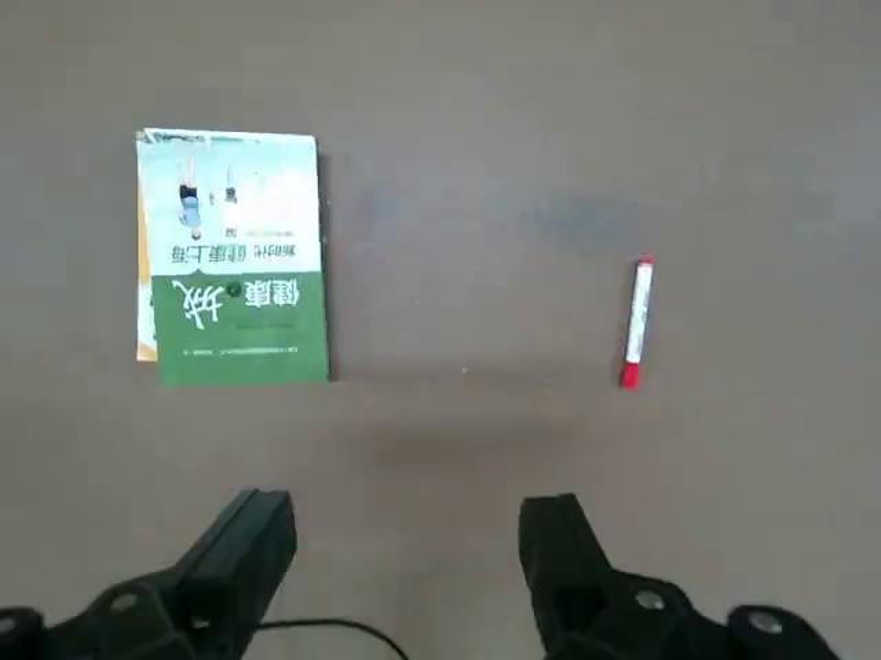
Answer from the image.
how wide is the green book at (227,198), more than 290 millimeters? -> No
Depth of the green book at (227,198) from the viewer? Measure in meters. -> 0.531
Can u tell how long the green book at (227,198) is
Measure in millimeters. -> 255
